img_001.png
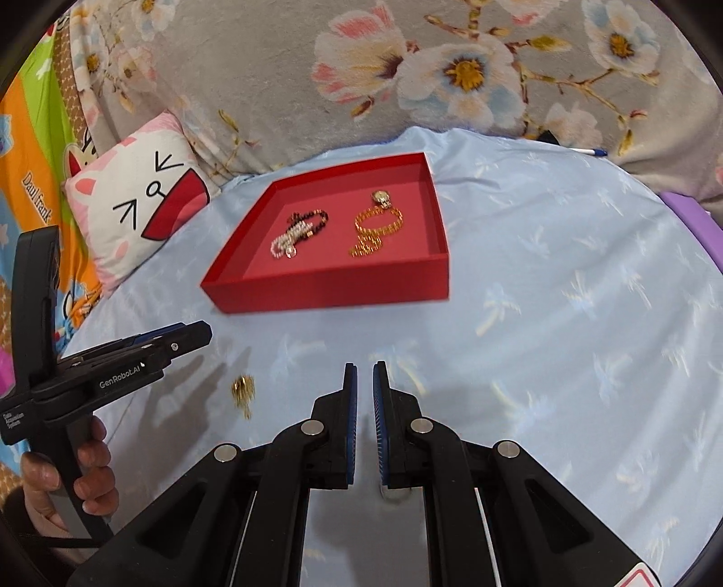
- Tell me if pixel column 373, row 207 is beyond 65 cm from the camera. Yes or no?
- no
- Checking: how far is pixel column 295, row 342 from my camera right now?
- approximately 24.0 cm
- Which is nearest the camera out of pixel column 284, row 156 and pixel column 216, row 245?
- pixel column 216, row 245
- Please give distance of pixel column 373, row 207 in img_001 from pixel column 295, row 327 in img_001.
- approximately 20.4 cm
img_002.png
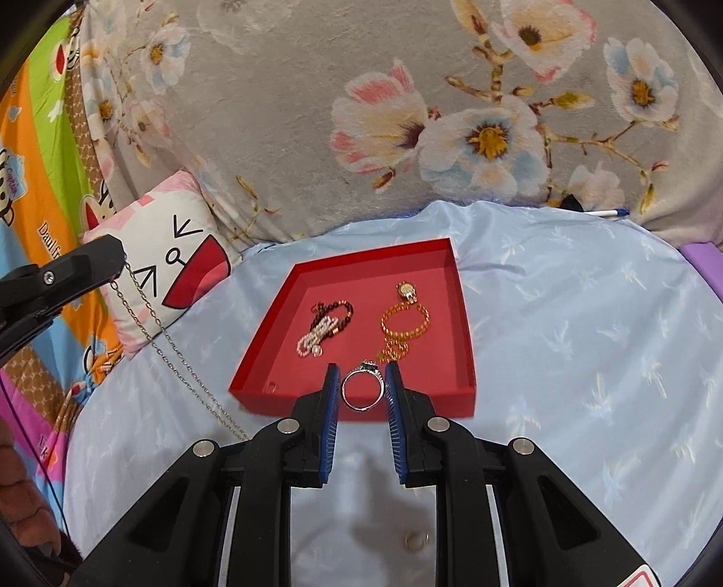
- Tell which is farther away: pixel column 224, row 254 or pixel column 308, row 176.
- pixel column 224, row 254
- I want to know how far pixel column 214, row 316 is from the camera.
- approximately 48.0 cm
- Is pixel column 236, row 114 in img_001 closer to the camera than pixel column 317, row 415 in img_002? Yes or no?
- no
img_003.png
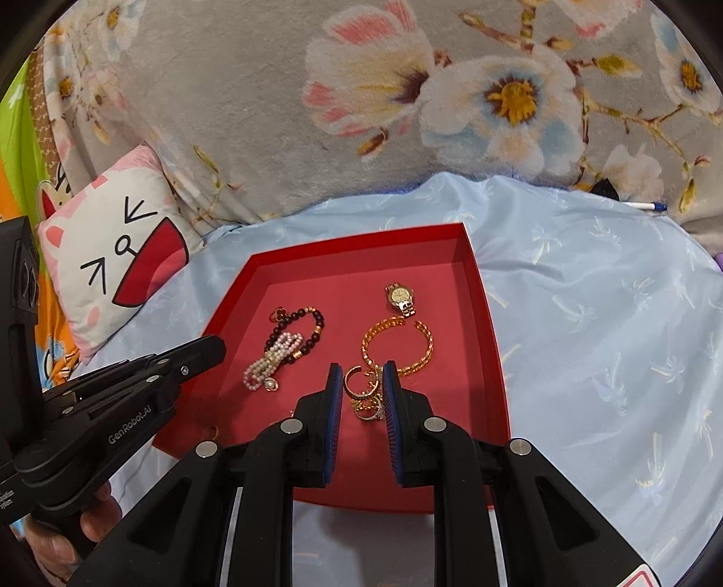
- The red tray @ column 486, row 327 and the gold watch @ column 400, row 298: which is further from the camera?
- the gold watch
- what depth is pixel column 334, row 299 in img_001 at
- approximately 24.6 cm
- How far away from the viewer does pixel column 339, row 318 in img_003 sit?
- approximately 26.9 cm
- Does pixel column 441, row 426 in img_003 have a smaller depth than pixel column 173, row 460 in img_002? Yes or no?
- yes
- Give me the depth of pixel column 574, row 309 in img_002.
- approximately 26.0 cm
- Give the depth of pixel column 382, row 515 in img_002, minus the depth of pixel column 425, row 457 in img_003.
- 10.5 cm
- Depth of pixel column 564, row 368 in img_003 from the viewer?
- approximately 16.8 cm
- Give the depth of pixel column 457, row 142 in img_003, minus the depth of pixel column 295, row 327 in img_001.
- 5.4 cm
